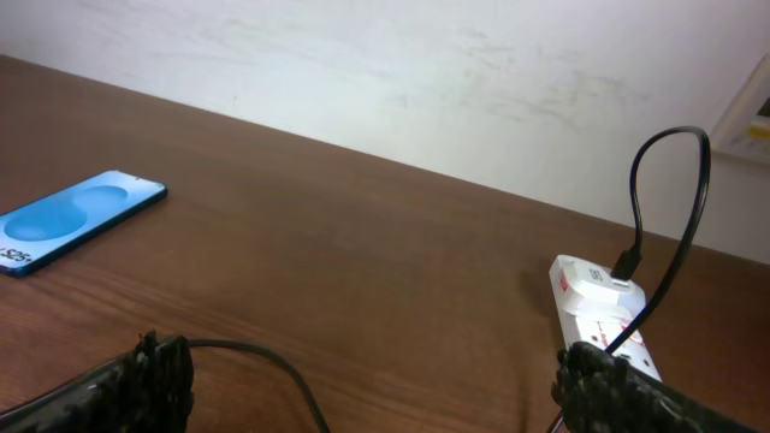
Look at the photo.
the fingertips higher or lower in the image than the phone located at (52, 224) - lower
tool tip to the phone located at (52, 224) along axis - 23 cm
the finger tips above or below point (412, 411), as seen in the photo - above
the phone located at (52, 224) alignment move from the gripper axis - 29 cm left, then 8 cm down
